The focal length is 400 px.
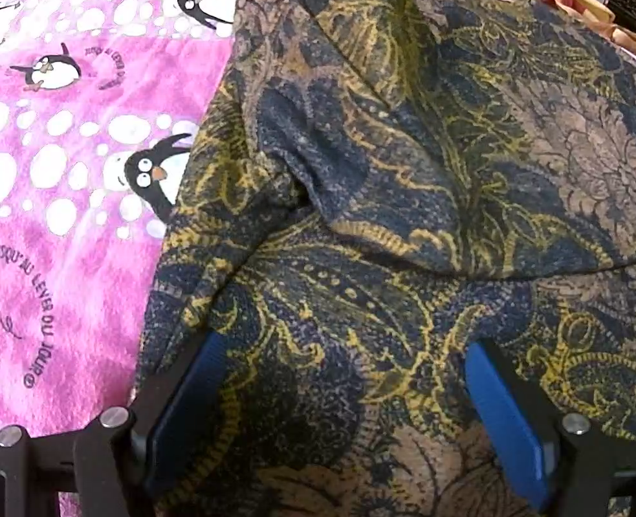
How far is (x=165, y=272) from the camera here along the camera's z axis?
0.372ft

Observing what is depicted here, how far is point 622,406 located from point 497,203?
0.329 feet

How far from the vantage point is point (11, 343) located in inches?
3.70

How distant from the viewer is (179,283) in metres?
0.11

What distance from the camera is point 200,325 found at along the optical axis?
0.11 m

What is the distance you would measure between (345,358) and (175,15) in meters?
0.22

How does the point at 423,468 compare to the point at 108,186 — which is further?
the point at 108,186

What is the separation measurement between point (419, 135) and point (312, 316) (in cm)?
7.2

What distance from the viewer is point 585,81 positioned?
21.8 cm

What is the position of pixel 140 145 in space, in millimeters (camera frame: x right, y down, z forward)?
(-75, -46, 149)

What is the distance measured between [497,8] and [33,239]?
0.32 m

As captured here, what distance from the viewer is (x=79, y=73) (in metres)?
0.17

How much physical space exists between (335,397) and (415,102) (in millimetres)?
107

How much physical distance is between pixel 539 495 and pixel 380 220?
9.3 centimetres

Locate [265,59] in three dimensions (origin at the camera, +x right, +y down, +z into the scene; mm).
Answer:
(-23, -83, 150)

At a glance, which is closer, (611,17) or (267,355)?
(267,355)

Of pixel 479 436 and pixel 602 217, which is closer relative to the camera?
pixel 479 436

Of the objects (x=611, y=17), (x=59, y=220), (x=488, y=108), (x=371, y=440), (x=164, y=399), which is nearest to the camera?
(x=164, y=399)

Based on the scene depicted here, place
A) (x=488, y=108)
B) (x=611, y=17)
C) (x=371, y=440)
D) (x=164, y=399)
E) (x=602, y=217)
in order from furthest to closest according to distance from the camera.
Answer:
1. (x=611, y=17)
2. (x=488, y=108)
3. (x=602, y=217)
4. (x=371, y=440)
5. (x=164, y=399)

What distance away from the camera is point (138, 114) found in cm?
15.8

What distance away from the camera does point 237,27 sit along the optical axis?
179mm

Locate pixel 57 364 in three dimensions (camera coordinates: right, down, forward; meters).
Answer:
(-0.078, 0.032, 0.097)

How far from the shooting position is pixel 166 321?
108 millimetres
